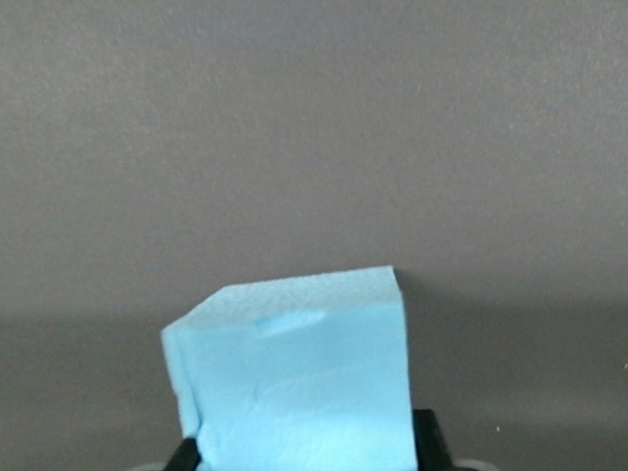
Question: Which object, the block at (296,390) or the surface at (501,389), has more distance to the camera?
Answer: As for the block at (296,390) and the surface at (501,389), the farther away is the surface at (501,389).

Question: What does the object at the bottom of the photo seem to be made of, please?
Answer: Soft paper or cloth-like material

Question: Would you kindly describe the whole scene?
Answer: A light blue, roughly box-shaped object sits at the bottom of the view, between the dark tips of a gripper. Behind it is a plain grey surface, with a darker band across the lower part and a few tiny bright specks. Nothing else stands out in the scene.

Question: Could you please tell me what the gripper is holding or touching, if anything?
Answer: The gripper appears to be holding a light blue, block-shaped object between its dark fingertips.

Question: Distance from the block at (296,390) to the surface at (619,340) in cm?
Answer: The estimated distance from the block at (296,390) to the surface at (619,340) is 12.8 centimetres.

